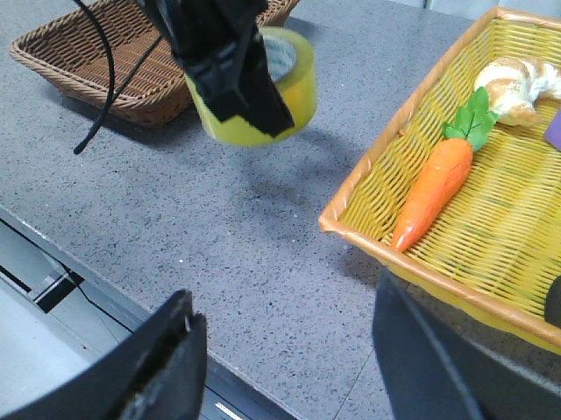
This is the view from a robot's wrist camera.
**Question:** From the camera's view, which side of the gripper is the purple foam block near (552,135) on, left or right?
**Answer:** right

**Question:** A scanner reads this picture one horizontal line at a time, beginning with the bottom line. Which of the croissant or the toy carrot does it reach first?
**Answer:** the toy carrot

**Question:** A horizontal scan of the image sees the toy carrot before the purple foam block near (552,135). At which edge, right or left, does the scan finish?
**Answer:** right

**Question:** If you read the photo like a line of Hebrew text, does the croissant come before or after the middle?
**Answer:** before

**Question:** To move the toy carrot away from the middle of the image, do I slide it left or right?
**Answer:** right

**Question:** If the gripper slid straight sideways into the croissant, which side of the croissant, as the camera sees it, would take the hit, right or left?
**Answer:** left

